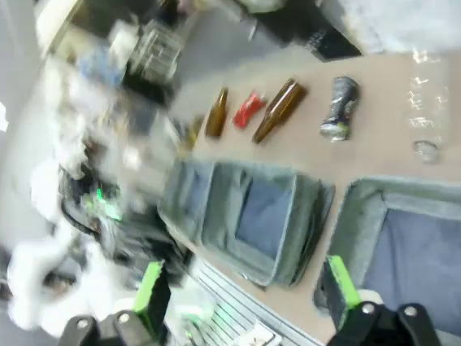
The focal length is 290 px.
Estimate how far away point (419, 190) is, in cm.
37.5
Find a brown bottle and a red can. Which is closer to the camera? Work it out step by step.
Brown bottle: at (291, 94), depth ≈ 70.3 cm
Red can: at (254, 102), depth ≈ 83.9 cm
Depths: 70.3 < 83.9
Answer: brown bottle
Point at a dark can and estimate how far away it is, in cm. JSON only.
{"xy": [345, 89], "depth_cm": 55.3}
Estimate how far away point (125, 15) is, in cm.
442.5
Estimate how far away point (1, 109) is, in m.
3.078
